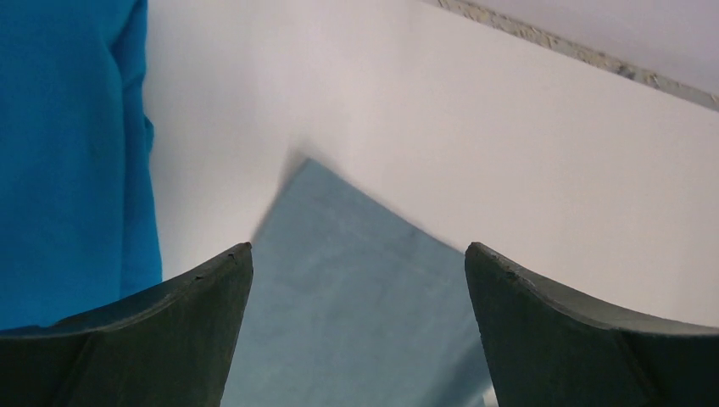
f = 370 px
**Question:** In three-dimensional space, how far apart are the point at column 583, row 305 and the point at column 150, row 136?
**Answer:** About 7.3 inches

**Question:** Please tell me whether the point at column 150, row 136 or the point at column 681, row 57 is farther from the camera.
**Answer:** The point at column 681, row 57

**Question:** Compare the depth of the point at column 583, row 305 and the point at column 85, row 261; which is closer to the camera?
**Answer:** The point at column 583, row 305

